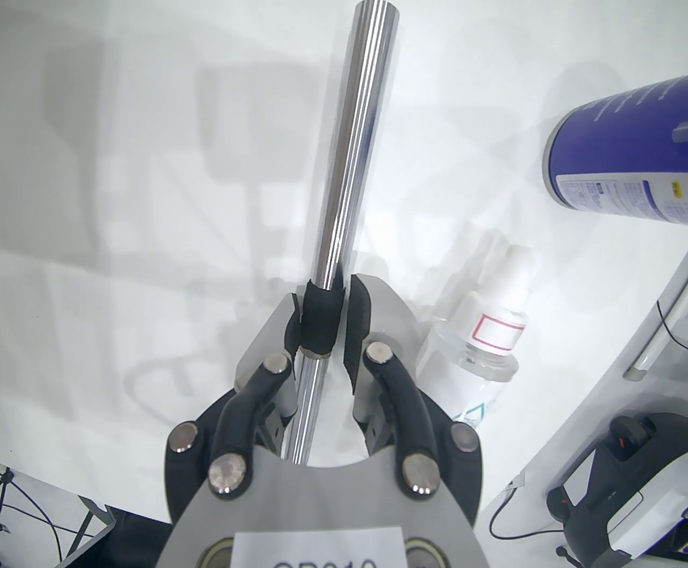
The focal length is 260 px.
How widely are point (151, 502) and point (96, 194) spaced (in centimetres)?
23.6

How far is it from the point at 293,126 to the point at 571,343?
20.4 centimetres

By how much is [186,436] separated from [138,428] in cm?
15.3

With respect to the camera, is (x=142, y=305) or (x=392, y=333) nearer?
(x=392, y=333)

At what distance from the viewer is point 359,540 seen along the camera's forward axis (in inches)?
2.02

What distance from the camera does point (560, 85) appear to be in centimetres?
10.9

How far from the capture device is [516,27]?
101mm

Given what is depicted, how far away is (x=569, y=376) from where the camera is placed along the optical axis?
162 millimetres

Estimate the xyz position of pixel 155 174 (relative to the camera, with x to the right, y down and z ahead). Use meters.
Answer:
(-0.087, -0.054, 0.120)

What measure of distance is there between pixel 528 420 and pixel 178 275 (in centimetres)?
24.3

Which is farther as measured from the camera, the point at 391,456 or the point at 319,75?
the point at 319,75

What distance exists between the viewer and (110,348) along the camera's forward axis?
5.93 inches

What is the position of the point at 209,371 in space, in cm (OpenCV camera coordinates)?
(-7.6, 5.2, 15.8)

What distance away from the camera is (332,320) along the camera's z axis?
0.373 feet

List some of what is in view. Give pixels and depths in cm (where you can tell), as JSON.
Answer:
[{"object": "shiny chrome metal rod", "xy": [350, 162], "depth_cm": 11.1}, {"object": "white cap", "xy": [485, 345]}]

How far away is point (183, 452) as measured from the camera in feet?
0.21

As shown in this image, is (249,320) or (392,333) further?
(249,320)

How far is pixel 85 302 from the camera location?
0.14 meters
